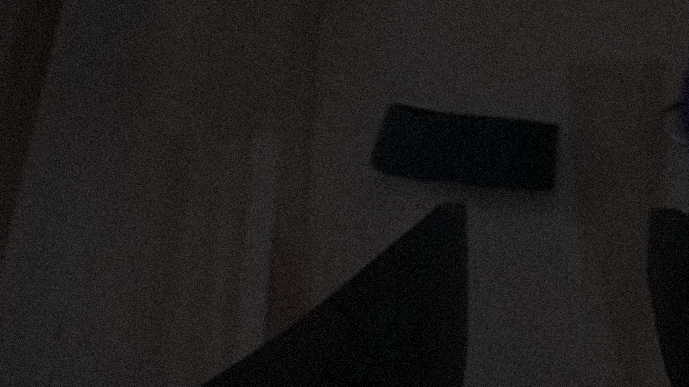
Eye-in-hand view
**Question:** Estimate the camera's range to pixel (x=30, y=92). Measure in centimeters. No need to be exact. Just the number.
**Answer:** 28

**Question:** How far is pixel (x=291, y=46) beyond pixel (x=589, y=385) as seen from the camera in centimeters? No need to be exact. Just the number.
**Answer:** 6

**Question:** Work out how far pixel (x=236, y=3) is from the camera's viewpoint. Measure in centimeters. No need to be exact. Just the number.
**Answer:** 27

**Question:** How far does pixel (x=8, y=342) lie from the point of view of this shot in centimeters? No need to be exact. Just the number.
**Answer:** 25

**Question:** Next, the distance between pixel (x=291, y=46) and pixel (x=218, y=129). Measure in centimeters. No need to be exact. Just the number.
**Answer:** 4

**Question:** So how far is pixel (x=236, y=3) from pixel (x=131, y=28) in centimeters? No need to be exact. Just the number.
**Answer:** 4

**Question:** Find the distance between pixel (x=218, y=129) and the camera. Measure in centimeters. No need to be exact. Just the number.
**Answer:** 26

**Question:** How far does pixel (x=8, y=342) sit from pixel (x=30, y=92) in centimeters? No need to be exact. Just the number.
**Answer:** 8

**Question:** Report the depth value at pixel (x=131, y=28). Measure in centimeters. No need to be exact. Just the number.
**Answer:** 28

